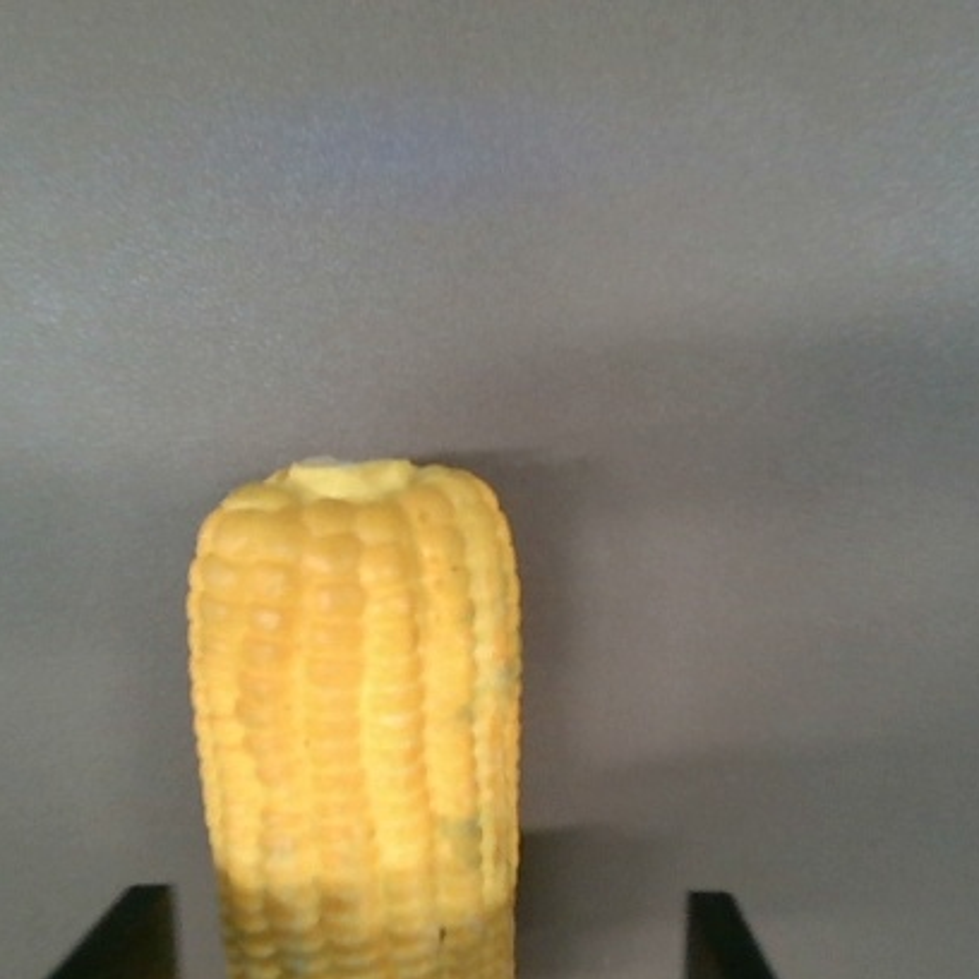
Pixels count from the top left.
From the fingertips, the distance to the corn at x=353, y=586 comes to 73 mm.
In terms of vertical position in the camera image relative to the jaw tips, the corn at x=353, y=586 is further up.
